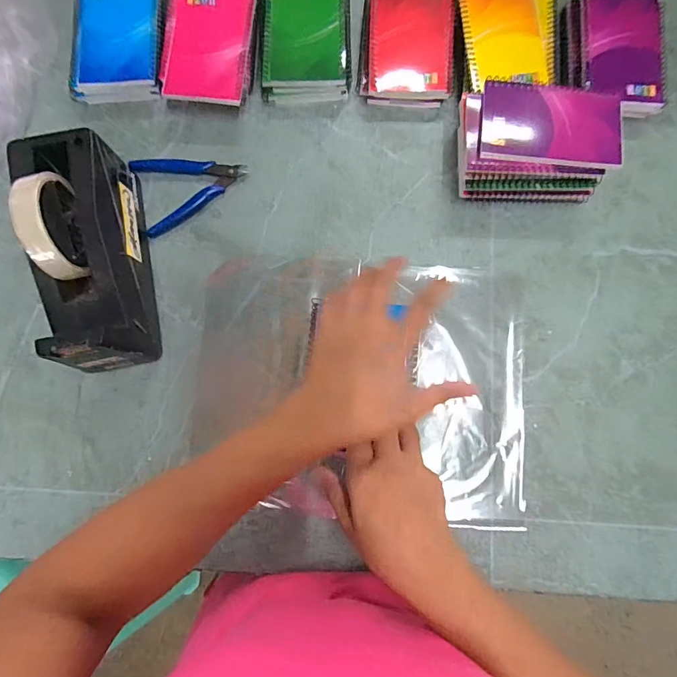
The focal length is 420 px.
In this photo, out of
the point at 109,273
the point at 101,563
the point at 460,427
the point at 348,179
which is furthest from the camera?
the point at 348,179

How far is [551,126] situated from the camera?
0.392 meters

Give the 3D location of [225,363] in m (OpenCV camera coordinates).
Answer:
(-0.115, 0.026, 0.433)

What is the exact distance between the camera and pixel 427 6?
1.510 feet

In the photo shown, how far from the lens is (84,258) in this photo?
1.196ft

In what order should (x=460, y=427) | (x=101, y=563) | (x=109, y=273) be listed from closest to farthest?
(x=101, y=563)
(x=109, y=273)
(x=460, y=427)

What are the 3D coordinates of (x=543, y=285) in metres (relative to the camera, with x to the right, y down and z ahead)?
(0.213, -0.055, 0.433)

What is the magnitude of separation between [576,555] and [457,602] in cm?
19.8

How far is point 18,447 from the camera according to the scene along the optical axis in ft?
1.404

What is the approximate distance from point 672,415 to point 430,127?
15.37 inches

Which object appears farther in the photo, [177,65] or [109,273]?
[177,65]

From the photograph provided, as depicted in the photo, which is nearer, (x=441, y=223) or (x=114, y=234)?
(x=114, y=234)

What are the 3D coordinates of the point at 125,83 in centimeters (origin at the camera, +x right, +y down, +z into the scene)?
(-23.0, -27.7, 45.6)

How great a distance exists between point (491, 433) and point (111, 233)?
40.4cm

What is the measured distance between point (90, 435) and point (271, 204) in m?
0.301

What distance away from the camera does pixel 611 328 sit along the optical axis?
1.396 ft

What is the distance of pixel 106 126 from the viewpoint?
471 millimetres

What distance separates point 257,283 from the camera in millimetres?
443

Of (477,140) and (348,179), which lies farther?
(348,179)

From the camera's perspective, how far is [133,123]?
0.476m

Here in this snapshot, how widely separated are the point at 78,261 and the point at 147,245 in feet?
0.313

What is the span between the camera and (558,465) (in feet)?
1.335

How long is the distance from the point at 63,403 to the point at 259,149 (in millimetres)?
337
